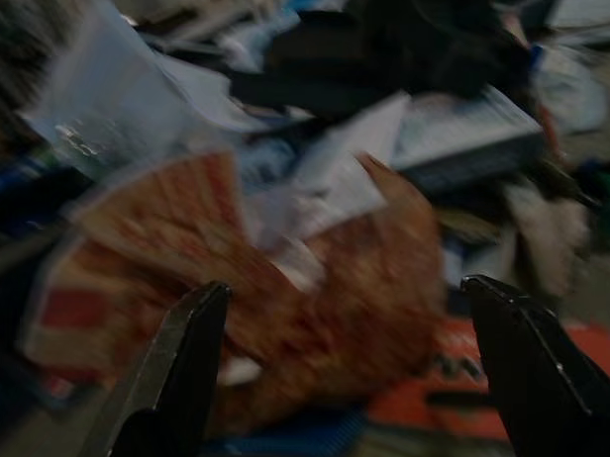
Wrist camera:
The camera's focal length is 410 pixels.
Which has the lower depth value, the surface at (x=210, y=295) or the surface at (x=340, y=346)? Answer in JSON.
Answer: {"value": "surface at (x=210, y=295)"}
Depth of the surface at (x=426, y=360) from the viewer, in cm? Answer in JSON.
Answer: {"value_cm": 15.7}
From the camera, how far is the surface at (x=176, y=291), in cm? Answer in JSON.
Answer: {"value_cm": 14.9}
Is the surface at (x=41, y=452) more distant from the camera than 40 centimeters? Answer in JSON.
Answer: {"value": false}
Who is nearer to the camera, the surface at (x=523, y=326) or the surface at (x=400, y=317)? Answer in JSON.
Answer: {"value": "surface at (x=523, y=326)"}
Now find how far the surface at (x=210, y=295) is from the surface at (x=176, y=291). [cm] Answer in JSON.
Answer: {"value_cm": 5.7}
